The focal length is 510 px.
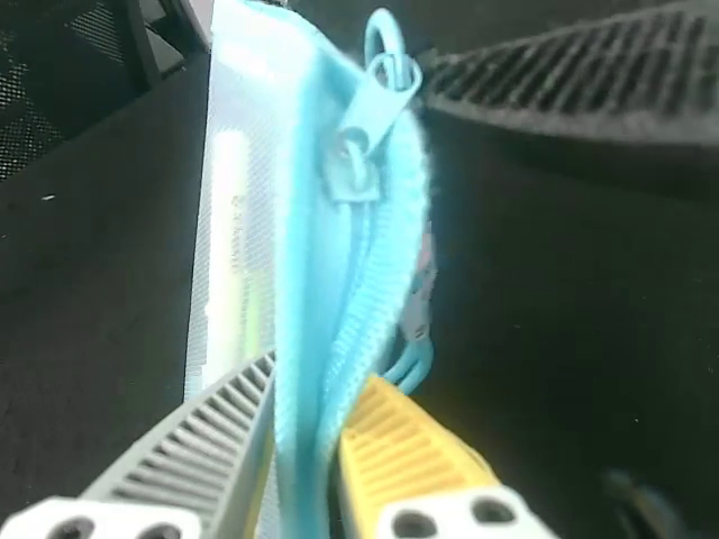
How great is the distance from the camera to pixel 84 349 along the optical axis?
0.336 metres

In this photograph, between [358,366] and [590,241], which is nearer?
[358,366]

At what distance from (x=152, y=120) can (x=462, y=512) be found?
18.11 inches

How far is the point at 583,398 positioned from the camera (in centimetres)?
24.0

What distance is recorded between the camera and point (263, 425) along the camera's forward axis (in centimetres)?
10.7

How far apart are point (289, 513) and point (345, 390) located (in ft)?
0.094

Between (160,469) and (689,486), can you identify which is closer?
(160,469)

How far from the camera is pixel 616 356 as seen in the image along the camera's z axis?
0.247 m

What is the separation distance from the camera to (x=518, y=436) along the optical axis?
239 millimetres

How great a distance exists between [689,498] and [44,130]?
542mm

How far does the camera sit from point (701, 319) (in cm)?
24.7

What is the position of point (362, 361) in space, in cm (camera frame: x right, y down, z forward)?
(0.3, 2.1, 10.9)

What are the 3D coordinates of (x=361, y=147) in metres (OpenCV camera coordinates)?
(0.003, -0.026, 0.115)

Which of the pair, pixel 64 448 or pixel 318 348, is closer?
pixel 318 348

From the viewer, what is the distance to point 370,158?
0.116 metres

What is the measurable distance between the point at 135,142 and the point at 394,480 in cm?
43.4

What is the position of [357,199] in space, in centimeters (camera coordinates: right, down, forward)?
(0.2, -1.4, 11.6)

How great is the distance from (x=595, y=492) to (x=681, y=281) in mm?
117

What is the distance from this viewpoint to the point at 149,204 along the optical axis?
0.398 m

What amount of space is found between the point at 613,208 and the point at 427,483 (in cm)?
25.8

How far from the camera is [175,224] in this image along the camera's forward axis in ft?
1.242

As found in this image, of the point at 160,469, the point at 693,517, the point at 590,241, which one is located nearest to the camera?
the point at 160,469

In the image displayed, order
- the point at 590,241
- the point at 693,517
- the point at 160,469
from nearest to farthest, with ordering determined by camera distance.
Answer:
the point at 160,469
the point at 693,517
the point at 590,241
